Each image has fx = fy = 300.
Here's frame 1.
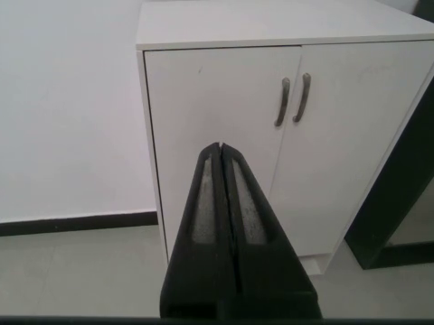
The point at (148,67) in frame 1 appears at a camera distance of 0.429 meters.
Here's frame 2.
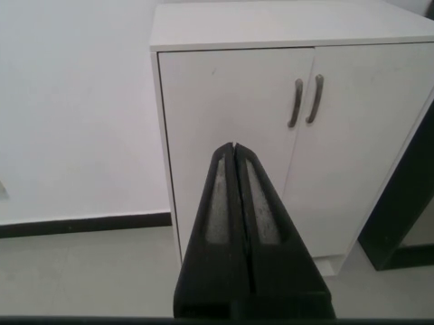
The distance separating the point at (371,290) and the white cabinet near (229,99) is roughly 0.830 meters.
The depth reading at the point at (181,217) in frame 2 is 0.659 meters.
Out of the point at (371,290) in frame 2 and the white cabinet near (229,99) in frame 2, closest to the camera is the white cabinet near (229,99) in frame 2.
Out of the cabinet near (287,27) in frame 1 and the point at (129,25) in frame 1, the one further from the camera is the point at (129,25) in frame 1.
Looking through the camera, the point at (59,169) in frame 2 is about 0.880 meters away.
